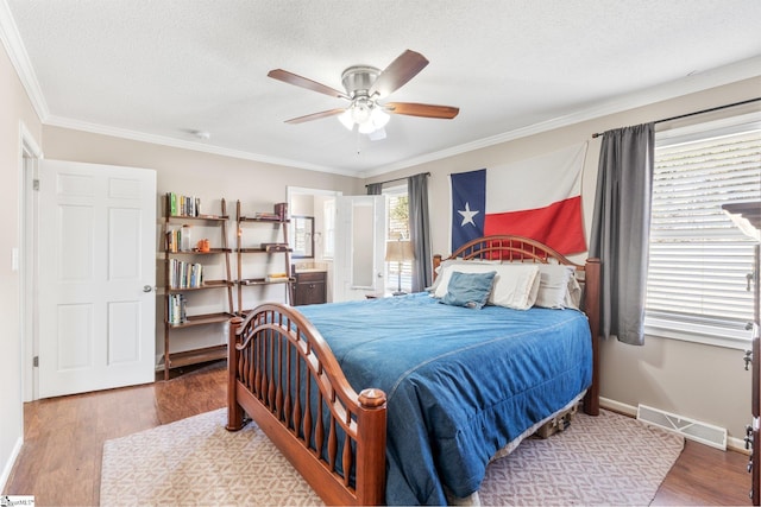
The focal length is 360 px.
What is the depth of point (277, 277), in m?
4.529
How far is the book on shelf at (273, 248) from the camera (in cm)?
446.5
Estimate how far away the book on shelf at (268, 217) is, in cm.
439.1
